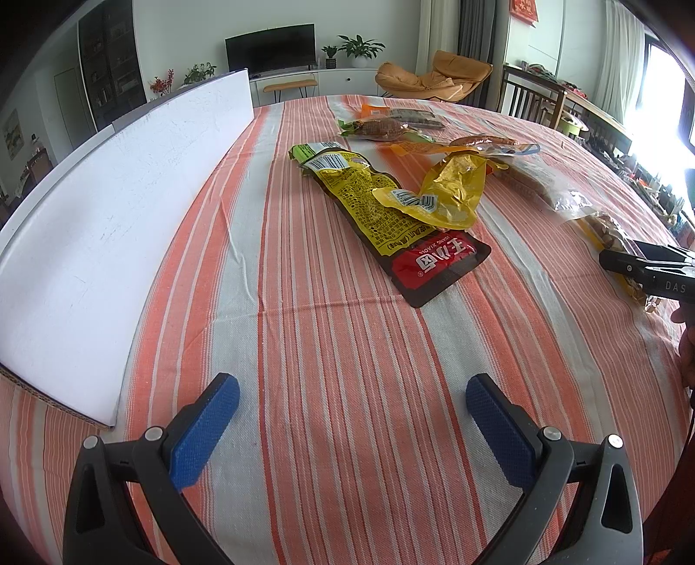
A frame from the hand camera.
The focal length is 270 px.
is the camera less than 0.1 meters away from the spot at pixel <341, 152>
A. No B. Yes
A. No
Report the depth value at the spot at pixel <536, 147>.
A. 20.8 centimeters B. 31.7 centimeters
A. 20.8 centimeters
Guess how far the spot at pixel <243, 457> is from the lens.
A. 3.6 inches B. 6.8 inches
A. 3.6 inches
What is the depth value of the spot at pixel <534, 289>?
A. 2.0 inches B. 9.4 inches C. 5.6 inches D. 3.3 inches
C. 5.6 inches
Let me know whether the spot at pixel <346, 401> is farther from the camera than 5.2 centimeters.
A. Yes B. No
A. Yes
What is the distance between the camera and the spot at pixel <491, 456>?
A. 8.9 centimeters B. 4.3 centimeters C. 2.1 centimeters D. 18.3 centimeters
A. 8.9 centimeters
